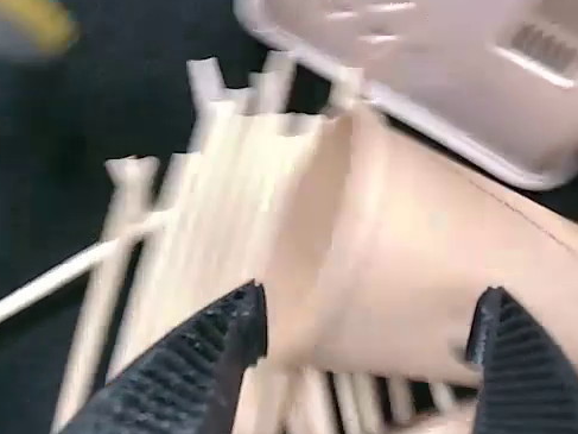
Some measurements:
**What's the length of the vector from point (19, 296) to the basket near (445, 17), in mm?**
About 169 mm, straight-line.

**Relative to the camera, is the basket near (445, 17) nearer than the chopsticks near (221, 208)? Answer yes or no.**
Yes

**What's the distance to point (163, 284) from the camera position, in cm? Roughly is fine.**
Roughly 19 cm from the viewpoint.

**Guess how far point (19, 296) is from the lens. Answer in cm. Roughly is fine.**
Estimated at 19 cm.

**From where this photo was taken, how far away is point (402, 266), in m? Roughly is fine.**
I'd say 0.13 m.

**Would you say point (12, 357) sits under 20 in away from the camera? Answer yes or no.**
Yes

